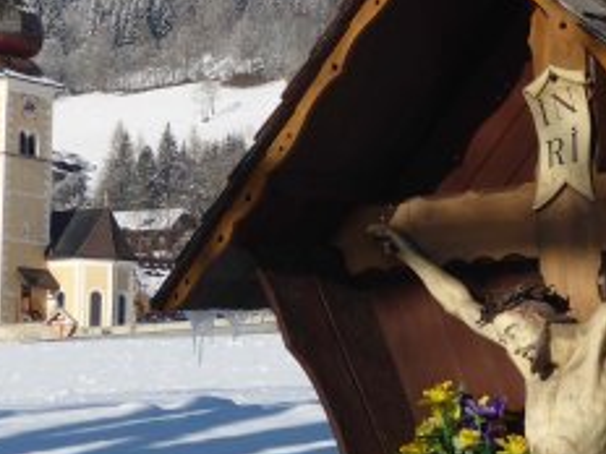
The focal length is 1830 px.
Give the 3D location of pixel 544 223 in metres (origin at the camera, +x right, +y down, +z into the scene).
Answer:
(0.91, -0.01, 7.01)

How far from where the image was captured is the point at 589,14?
6511mm

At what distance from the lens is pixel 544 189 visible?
6.95 meters

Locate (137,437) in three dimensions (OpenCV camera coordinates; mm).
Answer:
(-1756, 2229, 19347)

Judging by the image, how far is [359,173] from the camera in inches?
304

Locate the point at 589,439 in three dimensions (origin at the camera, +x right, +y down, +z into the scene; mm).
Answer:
(1029, 768, 6681)

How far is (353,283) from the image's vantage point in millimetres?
7859

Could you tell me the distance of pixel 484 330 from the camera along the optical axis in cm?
700

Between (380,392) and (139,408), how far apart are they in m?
15.0

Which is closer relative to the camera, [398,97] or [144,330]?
[398,97]

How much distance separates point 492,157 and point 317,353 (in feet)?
3.58

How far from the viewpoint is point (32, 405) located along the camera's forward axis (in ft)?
83.0

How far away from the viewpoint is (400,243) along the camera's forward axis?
7423 millimetres

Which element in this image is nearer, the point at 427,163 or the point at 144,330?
the point at 427,163

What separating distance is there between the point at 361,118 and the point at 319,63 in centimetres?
43

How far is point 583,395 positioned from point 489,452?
62 centimetres

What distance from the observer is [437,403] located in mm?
7325

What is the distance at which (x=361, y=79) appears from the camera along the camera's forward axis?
734 cm

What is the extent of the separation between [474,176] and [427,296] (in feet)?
1.82

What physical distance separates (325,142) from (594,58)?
121 cm
